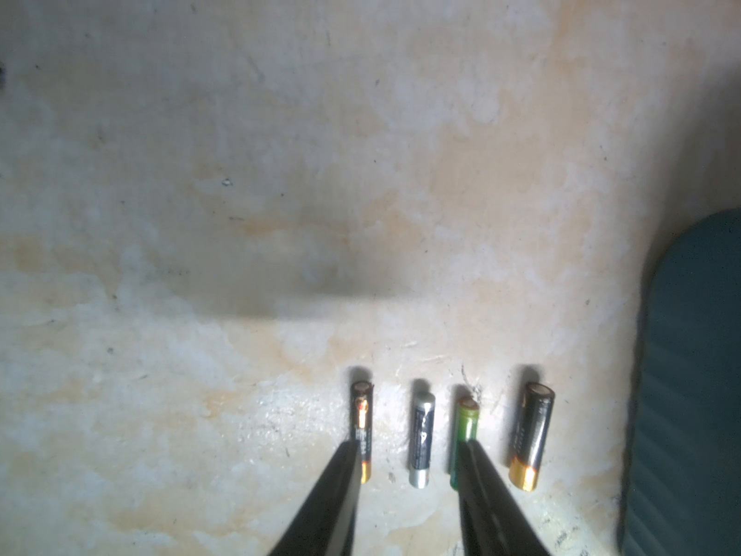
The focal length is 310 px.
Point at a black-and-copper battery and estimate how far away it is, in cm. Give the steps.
Position in the image: (537, 398)
Edge pixels: (520, 488), (541, 384)
Size in pixels = √((541 − 520)² + (488 − 384)²) = 106 px
Real size ≈ 5.1 cm
Depth = focal length × real size / size in pixels = 310 × 5.1 / 106 = 14.9 cm
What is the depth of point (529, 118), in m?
0.134
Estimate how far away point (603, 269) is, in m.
0.154
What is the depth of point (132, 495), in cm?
13.2
